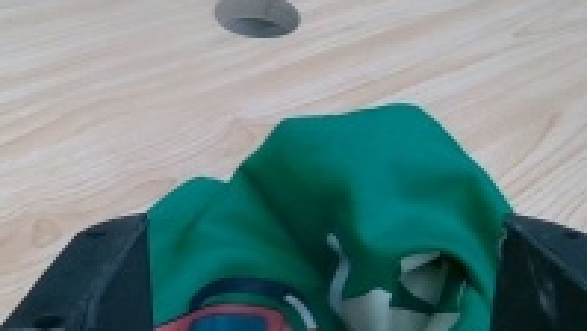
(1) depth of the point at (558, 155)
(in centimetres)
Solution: about 32.2 centimetres
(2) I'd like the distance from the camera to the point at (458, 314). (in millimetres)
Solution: about 153 millimetres
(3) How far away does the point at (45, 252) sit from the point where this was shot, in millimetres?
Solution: about 236 millimetres
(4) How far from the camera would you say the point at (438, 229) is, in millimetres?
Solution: about 167 millimetres
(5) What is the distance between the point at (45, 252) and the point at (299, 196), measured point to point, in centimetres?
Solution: about 10.7 centimetres
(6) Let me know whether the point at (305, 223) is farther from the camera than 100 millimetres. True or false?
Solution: true
